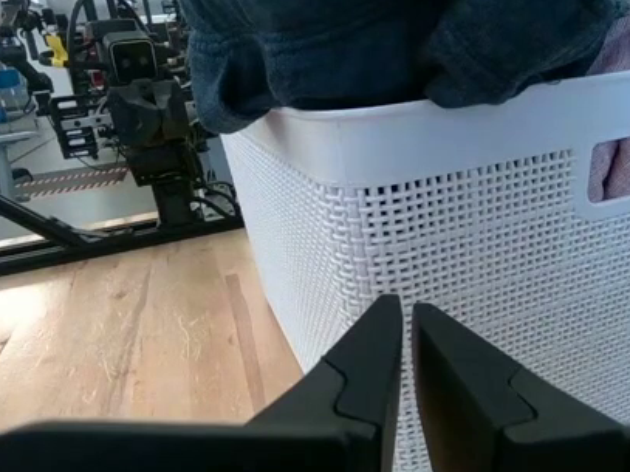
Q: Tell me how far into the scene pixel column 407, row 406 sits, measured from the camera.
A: 0.210 m
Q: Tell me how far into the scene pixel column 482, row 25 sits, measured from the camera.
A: 0.132 m
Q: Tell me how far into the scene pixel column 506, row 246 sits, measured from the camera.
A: 0.191 m
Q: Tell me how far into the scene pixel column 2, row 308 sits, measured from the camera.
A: 0.595 m
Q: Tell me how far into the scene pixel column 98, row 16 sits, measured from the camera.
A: 0.604 m
